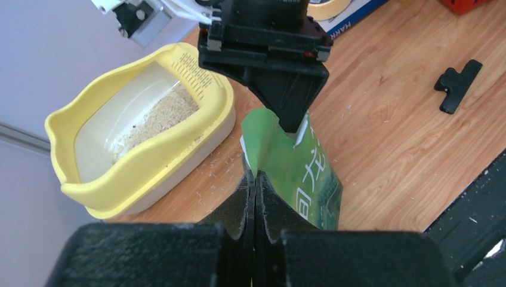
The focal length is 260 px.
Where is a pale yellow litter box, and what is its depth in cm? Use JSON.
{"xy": [116, 179], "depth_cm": 41.6}
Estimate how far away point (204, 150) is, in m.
0.490
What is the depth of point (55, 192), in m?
0.595
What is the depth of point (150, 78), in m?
0.607
